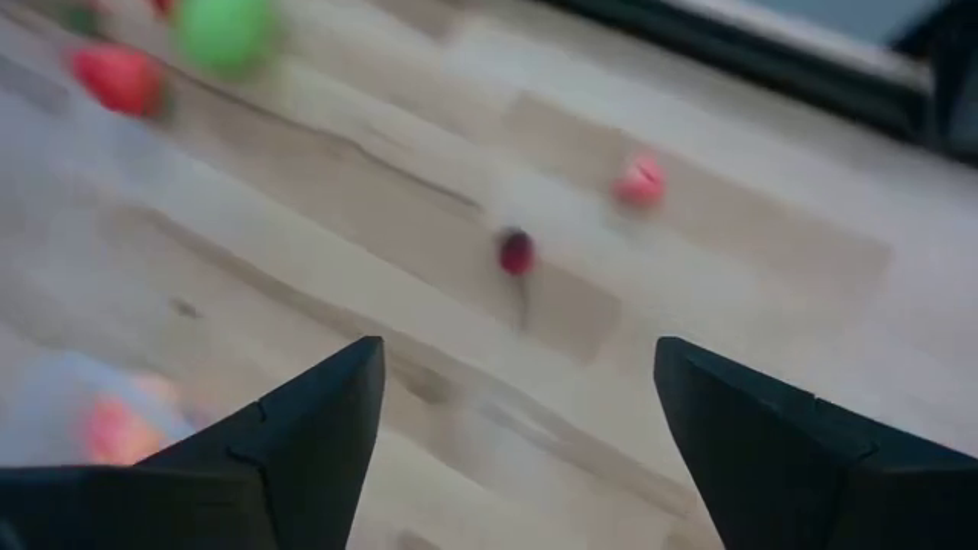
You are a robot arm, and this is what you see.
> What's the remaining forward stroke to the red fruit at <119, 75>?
24.3cm or so.
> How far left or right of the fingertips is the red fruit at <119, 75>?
Approximately 24.5cm left.
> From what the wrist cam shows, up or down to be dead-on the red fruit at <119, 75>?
Up, in the camera frame.
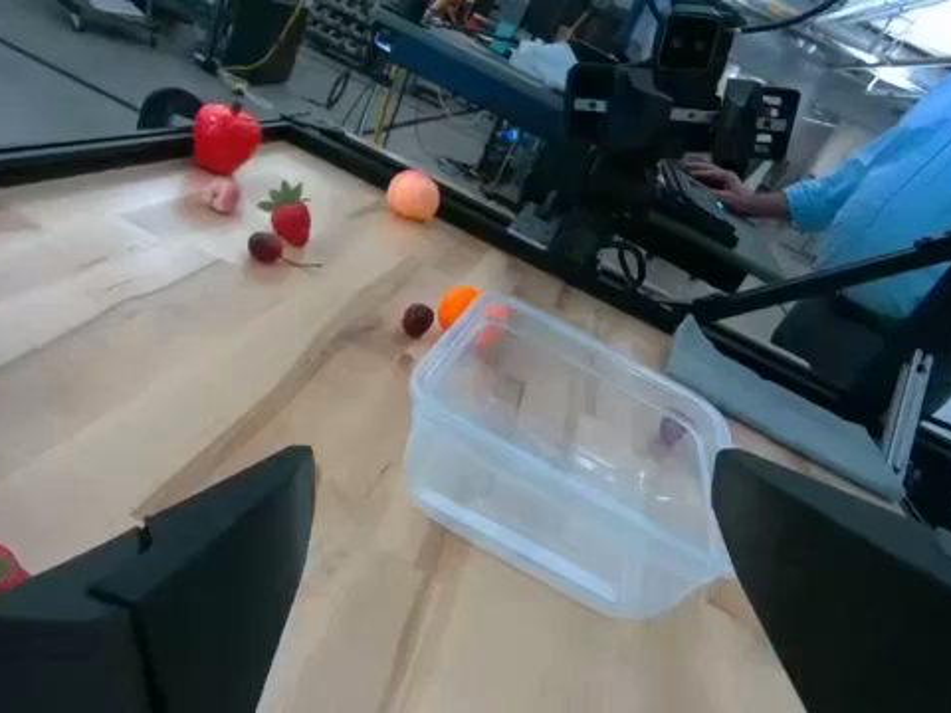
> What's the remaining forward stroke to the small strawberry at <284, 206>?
34.4cm or so.
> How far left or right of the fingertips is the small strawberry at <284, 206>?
Approximately 12.9cm left.
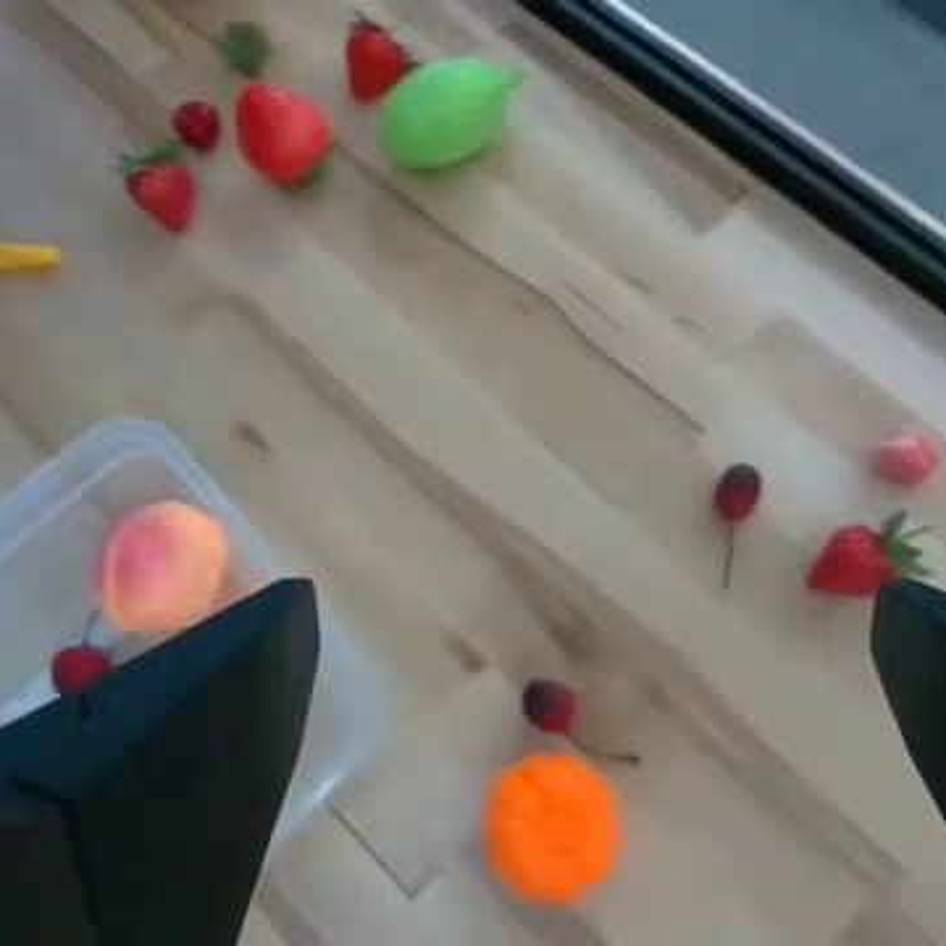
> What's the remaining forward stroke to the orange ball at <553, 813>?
15.3cm or so.
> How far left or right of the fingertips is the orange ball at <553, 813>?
Approximately 0.7cm left.
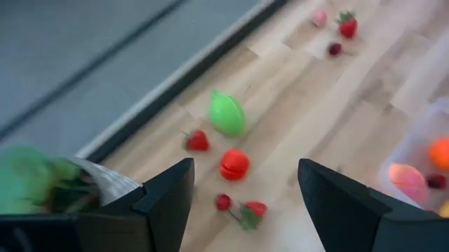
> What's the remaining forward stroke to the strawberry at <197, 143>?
21.6cm or so.
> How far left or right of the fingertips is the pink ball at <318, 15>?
Approximately 16.7cm right.
